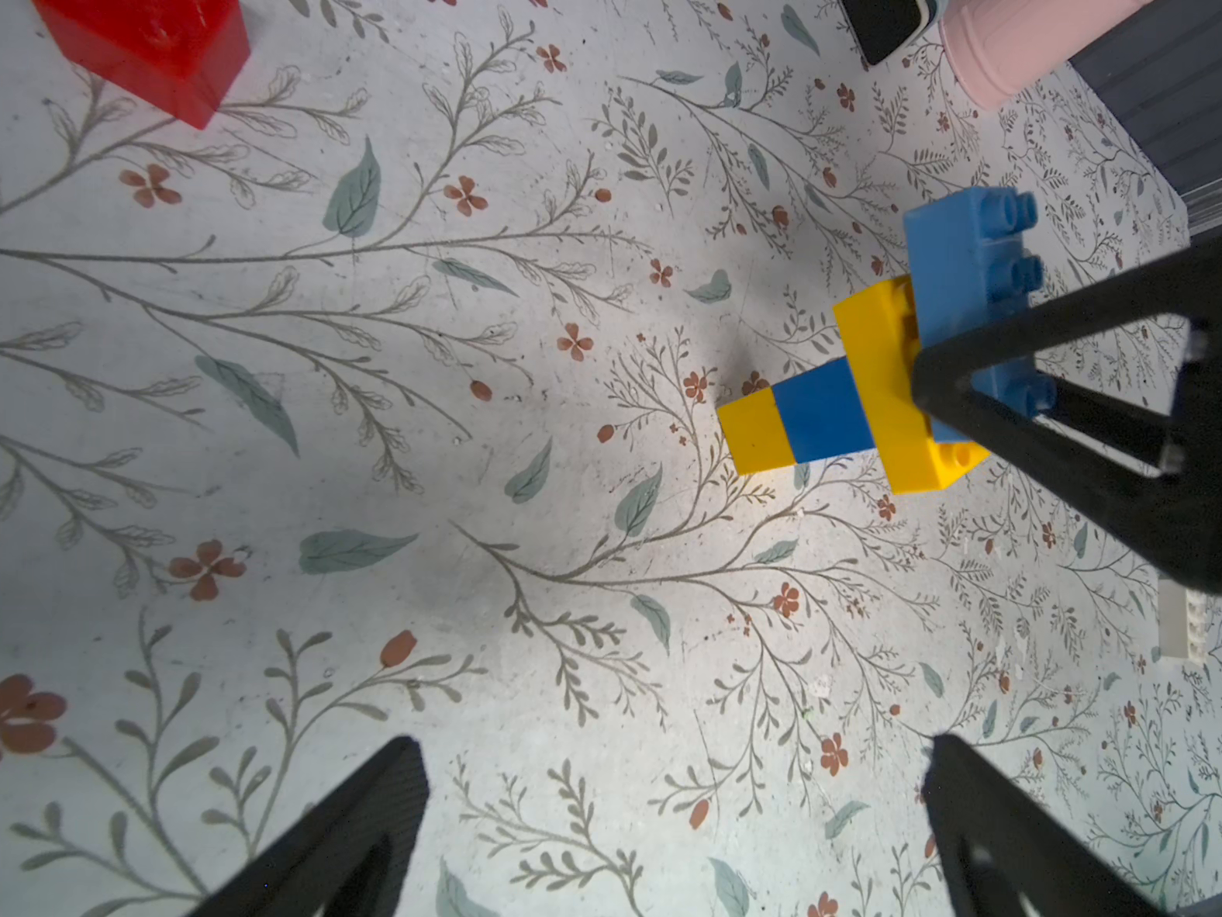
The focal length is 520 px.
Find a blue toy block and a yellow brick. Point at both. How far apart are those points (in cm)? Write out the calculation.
Blue toy block: pixel (819, 405), depth ≈ 18.4 cm
Yellow brick: pixel (876, 315), depth ≈ 14.5 cm
Difference across the image ≈ 2.0 cm
Depth difference = 18.4 − 14.5 = 3.9 cm
Distance = √(difference across the image² + depth difference²) = √(2.0² + 3.9²) = 4.4 cm
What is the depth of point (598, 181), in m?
0.224
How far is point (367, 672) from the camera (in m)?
0.160
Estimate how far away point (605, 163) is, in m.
0.227
